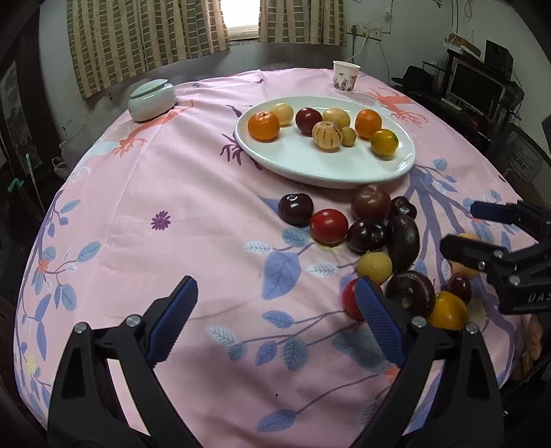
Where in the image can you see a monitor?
[477,90]

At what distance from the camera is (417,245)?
13.5cm

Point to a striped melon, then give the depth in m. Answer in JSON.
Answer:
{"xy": [327, 136], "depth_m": 0.246}

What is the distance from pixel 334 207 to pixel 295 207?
0.152ft

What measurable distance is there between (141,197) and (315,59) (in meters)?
1.211

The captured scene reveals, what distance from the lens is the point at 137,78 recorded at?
2.649 feet

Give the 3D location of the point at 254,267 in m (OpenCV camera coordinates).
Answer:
(-0.017, 0.040, 0.170)

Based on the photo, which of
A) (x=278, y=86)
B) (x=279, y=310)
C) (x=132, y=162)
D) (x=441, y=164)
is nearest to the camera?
(x=279, y=310)

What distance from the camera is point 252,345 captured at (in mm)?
129

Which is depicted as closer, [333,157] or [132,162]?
[333,157]

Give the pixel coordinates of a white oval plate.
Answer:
(320, 169)

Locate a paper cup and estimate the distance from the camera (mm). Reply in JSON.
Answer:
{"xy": [345, 77], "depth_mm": 420}

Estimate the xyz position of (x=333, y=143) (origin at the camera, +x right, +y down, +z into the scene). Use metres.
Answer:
(0.074, -0.095, 0.251)

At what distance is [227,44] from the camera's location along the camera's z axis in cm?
80.8

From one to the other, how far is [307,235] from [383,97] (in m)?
0.482

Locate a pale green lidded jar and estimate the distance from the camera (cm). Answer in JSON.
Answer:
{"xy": [152, 100], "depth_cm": 39.3}

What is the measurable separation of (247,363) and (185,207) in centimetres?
16.8

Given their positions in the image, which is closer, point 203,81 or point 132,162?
point 132,162

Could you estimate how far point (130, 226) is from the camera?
20.4 cm

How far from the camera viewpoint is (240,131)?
26.7 cm

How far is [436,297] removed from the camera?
116mm

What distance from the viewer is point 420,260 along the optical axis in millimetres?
164
